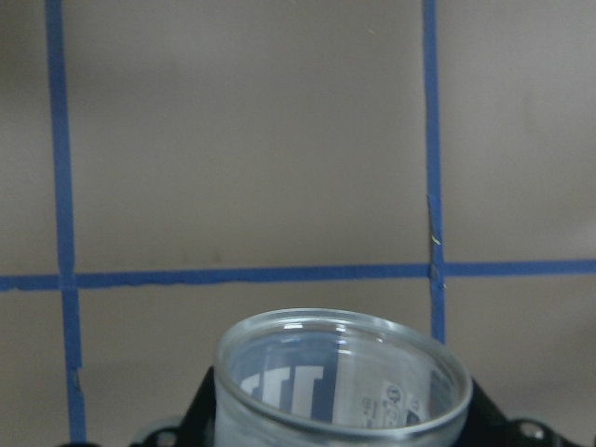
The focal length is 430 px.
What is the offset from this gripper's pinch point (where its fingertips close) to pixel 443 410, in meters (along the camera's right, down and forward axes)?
(0.042, 0.011, 0.000)

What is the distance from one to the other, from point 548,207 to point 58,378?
13.70 inches

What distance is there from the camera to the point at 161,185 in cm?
27.2

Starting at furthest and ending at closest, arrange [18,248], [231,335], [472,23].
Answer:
1. [472,23]
2. [18,248]
3. [231,335]

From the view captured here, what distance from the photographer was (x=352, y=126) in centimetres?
28.7

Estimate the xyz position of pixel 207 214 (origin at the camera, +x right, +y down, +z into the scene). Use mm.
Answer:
(-59, -7, 276)

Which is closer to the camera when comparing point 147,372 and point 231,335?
point 231,335

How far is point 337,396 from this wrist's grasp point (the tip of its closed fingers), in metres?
0.06

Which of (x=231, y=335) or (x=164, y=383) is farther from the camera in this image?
(x=164, y=383)

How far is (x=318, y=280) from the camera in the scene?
0.29m

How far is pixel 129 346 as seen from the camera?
0.894 feet

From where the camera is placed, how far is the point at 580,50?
30.7cm

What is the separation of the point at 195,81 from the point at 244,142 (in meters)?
0.05

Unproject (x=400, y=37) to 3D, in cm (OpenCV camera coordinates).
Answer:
(6.8, -12.5, 28.9)

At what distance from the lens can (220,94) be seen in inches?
10.82

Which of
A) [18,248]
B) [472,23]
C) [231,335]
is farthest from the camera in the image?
[472,23]

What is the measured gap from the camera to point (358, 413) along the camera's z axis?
0.21 metres

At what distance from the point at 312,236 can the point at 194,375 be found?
0.388ft

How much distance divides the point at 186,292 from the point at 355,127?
0.15 meters

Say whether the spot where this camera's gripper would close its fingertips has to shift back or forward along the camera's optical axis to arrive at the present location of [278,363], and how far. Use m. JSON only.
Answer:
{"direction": "forward", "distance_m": 0.050}

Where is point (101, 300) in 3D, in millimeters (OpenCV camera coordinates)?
(-123, 47, 269)

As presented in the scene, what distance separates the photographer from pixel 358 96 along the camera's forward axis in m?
0.29

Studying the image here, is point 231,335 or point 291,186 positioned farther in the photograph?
point 291,186

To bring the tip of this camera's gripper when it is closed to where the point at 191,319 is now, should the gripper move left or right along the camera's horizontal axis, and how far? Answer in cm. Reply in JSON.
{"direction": "left", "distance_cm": 8.1}

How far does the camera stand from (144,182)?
270 millimetres

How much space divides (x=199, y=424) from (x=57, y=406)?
207mm

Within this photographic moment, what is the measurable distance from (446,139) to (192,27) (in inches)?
7.16
